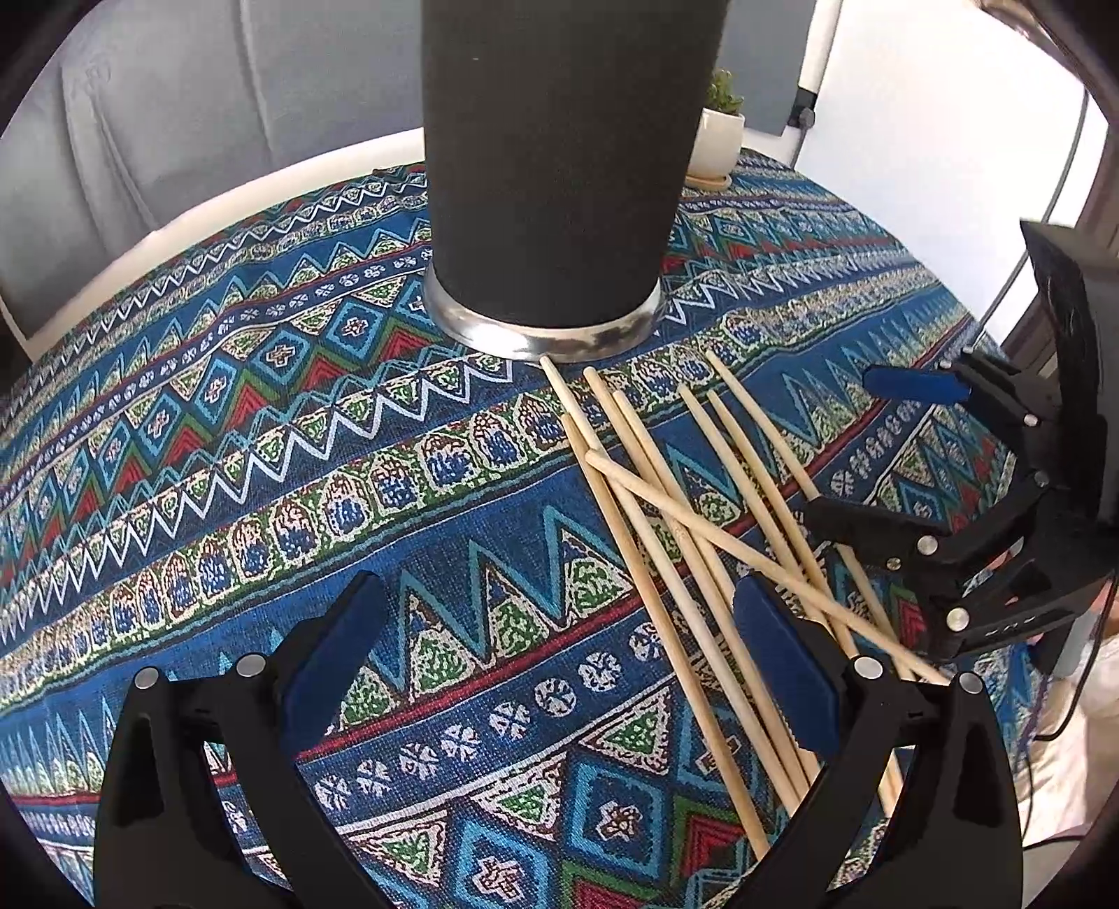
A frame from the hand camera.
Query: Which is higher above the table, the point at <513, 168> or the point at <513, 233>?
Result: point at <513, 168>
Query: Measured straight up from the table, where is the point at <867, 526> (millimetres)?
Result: 23
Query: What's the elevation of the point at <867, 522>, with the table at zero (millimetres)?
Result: 24
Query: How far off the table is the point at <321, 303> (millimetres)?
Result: 0
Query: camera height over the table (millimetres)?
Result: 122
